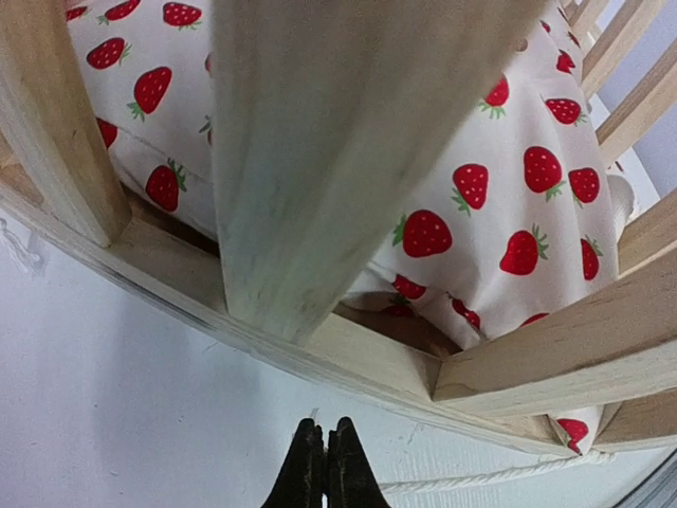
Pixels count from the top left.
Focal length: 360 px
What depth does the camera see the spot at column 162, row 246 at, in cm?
Depth: 11.1 cm.
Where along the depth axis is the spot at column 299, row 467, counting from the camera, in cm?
Around 6.8 cm.
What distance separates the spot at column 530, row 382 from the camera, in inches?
Around 2.8 in.
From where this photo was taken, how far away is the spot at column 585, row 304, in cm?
It's about 6.8 cm away.
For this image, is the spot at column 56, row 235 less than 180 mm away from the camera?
Yes
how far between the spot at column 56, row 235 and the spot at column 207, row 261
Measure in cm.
About 6.2 cm, straight-line.
